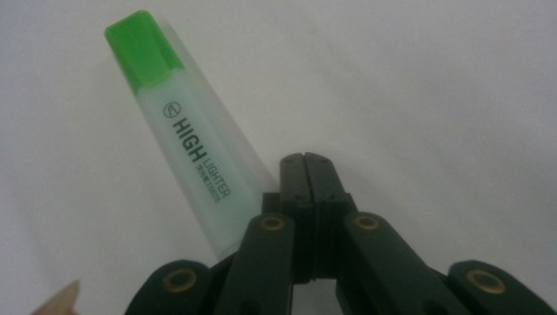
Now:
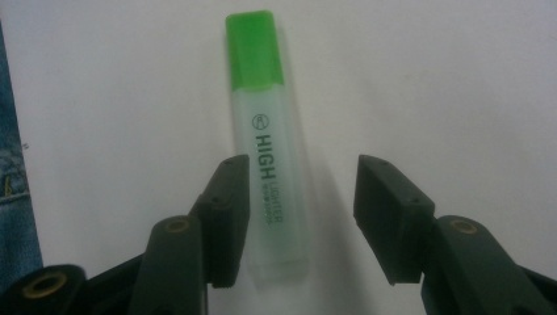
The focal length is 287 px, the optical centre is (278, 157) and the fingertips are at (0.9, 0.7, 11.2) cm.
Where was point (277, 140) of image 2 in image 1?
[195, 120]
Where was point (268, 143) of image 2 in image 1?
[187, 126]
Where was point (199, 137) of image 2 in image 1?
[119, 148]
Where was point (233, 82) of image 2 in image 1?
[132, 86]
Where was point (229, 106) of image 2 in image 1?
[140, 110]
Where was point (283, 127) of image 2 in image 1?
[197, 106]
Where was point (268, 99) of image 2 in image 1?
[172, 85]
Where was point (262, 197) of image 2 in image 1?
[200, 178]
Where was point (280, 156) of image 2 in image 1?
[203, 136]
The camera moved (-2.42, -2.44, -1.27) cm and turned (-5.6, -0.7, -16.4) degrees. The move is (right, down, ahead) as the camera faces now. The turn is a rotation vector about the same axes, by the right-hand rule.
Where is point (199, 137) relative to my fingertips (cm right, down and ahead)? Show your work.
In image 1: (119, 148)
Lens distortion: small
Corrected for the turn = (119, 148) rotated by (5.6, 0.7, 16.4) degrees = (134, 76)
Shift in x = 134 - 199 = -65 px
Pixels from centre = 134 - 278 = -144 px
Depth = (focal length * move right - pixels from centre * move ahead) / shift = (287 * (-2.42) - (-144) * (-1.27)) / (-65) = (-694.54 - 182.88) / (-65) = -877.42 / (-65) = 13.5 cm
Right of the camera = (x - centre x) * depth / focal length = (199 - 278) * 13.5 / 287 = -3.7 cm
Down from the camera = (y - centre y) * depth / focal length = (137 - 157) * 13.5 / 287 = -0.9 cm
From the fingertips = (right, down, depth) - fingertips = (-3.7, -0.9, 13.5) - (0.9, 0.7, 11.2) = (-4.6, -1.6, 2.3) cm
Between the fingers? no
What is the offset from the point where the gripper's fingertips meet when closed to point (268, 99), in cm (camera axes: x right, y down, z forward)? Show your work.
In image 1: (172, 85)
Lens distortion: small
Corrected for the turn = (172, 85) rotated by (5.6, 0.7, 16.4) degrees = (202, 27)
Shift in y = 27 - 99 = -72 px
Pixels from centre = 27 - 157 = -130 px
Depth = (focal length * move down - pixels from centre * move ahead) / shift = (287 * (-2.44) - (-130) * (-1.27)) / (-72) = (-700.28 - 165.1) / (-72) = -865.38 / (-72) = 12.0 cm
Right of the camera = (x - centre x) * depth / focal length = (268 - 278) * 12.0 / 287 = -0.4 cm
Down from the camera = (y - centre y) * depth / focal length = (99 - 157) * 12.0 / 287 = -2.4 cm
From the fingertips = (right, down, depth) - fingertips = (-0.4, -2.4, 12.0) - (0.9, 0.7, 11.2) = (-1.3, -3.1, 0.8) cm
Between the fingers? no
